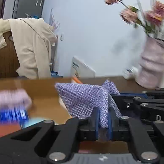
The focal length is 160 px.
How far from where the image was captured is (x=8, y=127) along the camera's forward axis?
29.1cm

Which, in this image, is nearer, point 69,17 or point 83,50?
point 83,50

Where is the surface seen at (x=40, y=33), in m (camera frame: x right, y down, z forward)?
(-0.290, -0.322, 1.003)

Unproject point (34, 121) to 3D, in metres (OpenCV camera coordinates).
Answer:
(-0.106, 0.085, 0.327)

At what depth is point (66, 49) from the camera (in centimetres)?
174.0

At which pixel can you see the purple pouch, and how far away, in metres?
(83,97), 0.161 metres

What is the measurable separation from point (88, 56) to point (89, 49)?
0.064 metres

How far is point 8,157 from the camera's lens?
5.8 cm

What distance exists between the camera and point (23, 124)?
1.056ft

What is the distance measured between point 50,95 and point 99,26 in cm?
87.1

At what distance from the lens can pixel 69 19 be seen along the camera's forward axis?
5.426 feet

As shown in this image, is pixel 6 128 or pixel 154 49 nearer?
pixel 6 128

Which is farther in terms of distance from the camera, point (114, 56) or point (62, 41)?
point (62, 41)

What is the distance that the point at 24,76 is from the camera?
3.293 feet

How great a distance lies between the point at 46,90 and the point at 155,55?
47.9 centimetres

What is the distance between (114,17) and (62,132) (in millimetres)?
1070

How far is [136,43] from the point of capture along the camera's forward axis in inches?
34.34

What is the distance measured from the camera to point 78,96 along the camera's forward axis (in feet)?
0.537
